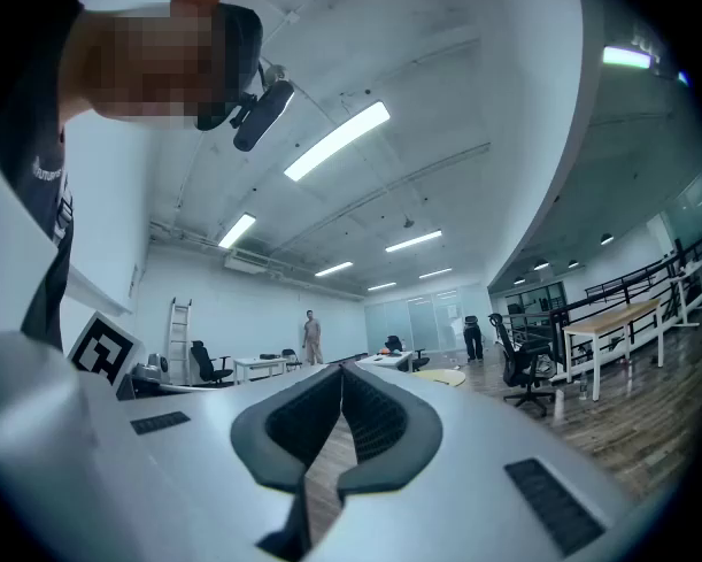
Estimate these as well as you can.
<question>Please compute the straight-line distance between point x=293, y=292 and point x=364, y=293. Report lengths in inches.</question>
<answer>147.1</answer>
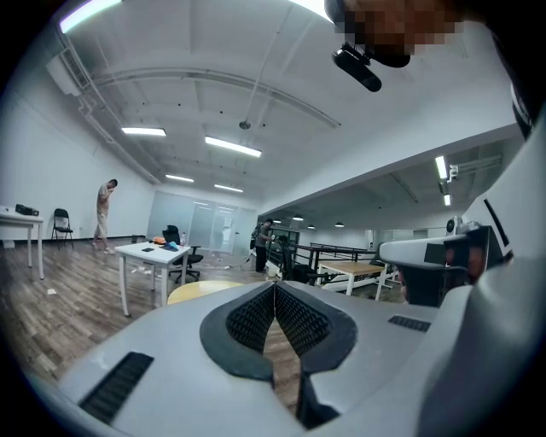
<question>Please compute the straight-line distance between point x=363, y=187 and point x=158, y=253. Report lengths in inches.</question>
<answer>242.9</answer>
